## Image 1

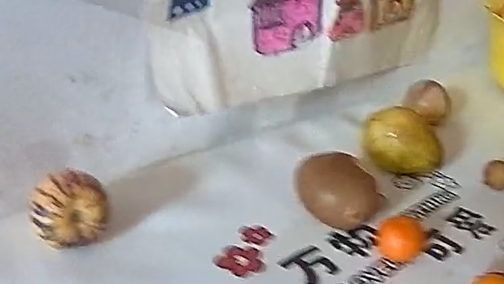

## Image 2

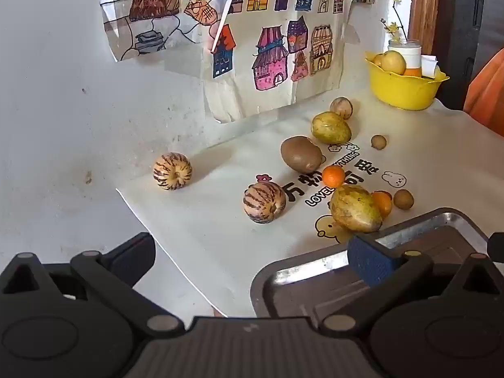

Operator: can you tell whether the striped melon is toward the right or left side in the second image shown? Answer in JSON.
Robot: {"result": "left"}
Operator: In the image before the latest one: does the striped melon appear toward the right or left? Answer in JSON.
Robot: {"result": "left"}
